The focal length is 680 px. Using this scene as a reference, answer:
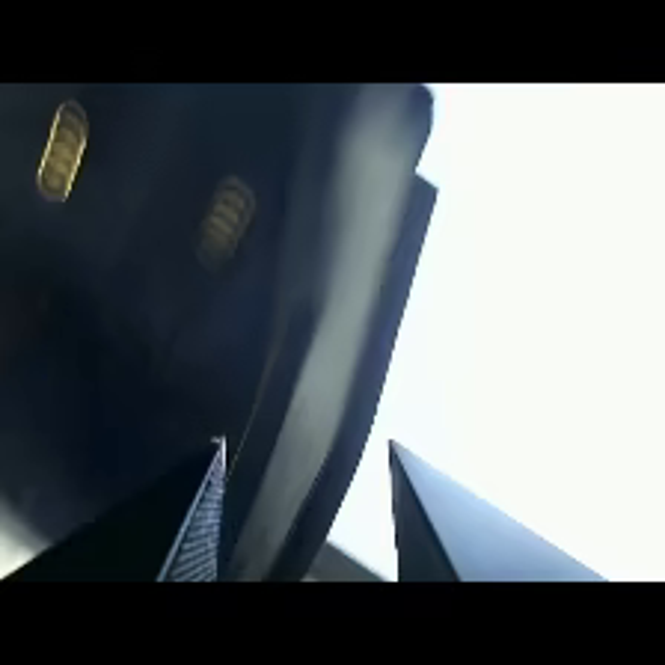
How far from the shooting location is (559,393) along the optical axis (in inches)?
11.37

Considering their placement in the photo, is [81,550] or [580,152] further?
[580,152]

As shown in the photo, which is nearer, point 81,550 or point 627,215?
point 81,550

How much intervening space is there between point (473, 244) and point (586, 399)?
0.264 ft

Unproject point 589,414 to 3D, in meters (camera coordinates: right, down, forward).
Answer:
(0.127, 0.019, 0.288)

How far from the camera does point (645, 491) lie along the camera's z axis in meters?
0.288

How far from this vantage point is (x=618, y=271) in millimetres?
268

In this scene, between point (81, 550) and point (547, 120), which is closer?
point (81, 550)

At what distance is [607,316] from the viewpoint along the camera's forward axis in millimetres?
274

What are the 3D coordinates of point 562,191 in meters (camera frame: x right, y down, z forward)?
(0.107, -0.070, 0.267)

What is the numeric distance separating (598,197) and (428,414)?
11.3cm

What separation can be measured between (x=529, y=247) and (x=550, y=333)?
1.46 inches

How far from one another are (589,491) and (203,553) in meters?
0.214

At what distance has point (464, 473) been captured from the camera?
0.310 m

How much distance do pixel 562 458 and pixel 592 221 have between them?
101mm

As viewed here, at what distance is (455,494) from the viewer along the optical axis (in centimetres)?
13.4

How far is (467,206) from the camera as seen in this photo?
0.278 meters

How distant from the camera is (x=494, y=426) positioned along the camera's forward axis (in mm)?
301

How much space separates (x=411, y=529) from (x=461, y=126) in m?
0.187

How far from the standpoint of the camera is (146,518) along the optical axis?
0.120m

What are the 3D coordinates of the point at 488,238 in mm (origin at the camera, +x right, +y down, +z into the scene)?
(82, -54, 280)
